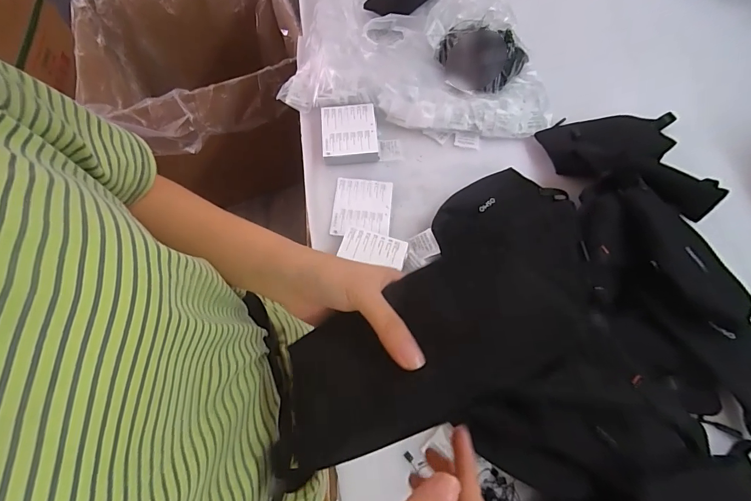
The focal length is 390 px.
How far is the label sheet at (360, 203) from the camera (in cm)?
60.7
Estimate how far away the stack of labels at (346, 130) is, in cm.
65.6
